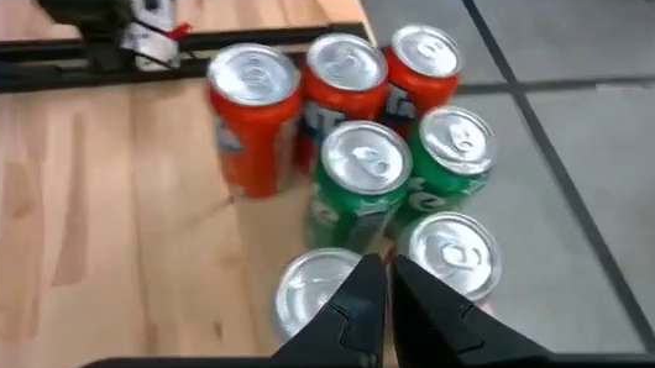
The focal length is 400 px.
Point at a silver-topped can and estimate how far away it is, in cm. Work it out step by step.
Position in the image: (365, 164)
Opposite edges: (315, 178), (402, 198)
Span in pixels = √((402 - 315)² + (198 - 178)²) = 89 px
True span ≈ 5.5 cm
Distance from the camera = focal length · true span / span in pixels = 400 · 5.5 / 89 = 24.7 cm
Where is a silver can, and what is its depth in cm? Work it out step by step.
Position in the image: (318, 271)
Opposite edges: (276, 321), (336, 248)
Span in pixels = √((336 - 276)² + (321 - 248)²) = 94 px
True span ≈ 4.8 cm
Distance from the camera = focal length · true span / span in pixels = 400 · 4.8 / 94 = 20.4 cm
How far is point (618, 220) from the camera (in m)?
1.675
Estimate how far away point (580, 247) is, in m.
1.581
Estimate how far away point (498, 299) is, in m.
1.426
